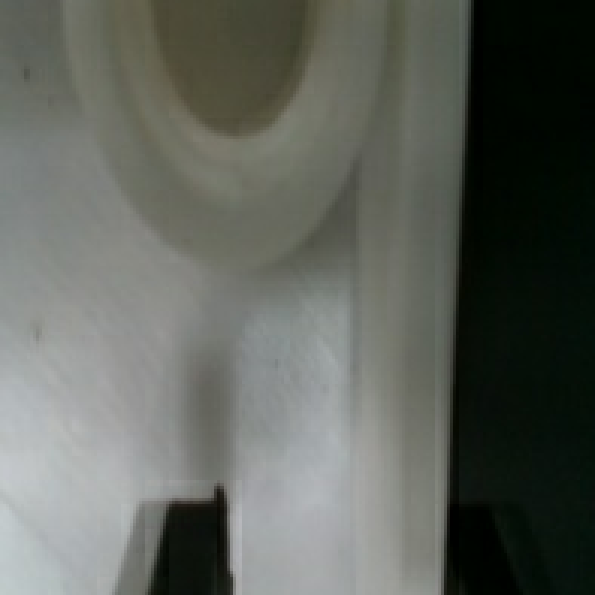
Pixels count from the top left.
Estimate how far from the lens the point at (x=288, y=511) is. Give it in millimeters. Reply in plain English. The point at (x=288, y=511) is at a depth of 100 millimeters.
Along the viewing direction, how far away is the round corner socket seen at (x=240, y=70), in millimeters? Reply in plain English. Seen from the camera, the round corner socket seen at (x=240, y=70) lies at a depth of 71 millimeters.
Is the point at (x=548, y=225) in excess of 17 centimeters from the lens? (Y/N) N
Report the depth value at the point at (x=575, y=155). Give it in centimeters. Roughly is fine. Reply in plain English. The point at (x=575, y=155) lies at roughly 9 centimeters from the camera.
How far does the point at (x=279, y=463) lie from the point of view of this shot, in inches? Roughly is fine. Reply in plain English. From the viewpoint of this photo, the point at (x=279, y=463) is 4 inches away.
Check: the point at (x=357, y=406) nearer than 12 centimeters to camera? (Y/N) Y
